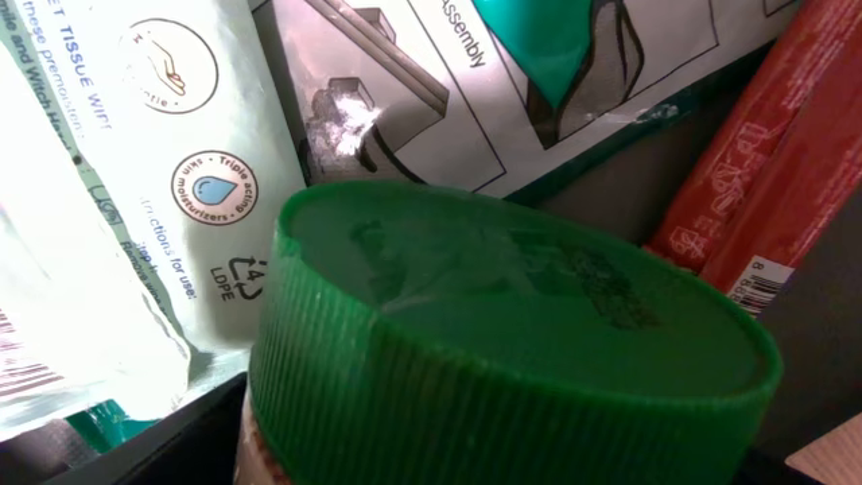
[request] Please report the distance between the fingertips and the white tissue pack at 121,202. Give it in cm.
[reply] 6.8cm
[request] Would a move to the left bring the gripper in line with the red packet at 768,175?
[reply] nope
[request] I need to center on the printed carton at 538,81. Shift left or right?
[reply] right
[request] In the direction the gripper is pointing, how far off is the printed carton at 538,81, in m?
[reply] 0.016m
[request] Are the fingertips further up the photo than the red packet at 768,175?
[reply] nope
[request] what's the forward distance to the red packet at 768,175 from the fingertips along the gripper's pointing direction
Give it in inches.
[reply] 0.4in
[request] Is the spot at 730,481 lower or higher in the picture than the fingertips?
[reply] lower
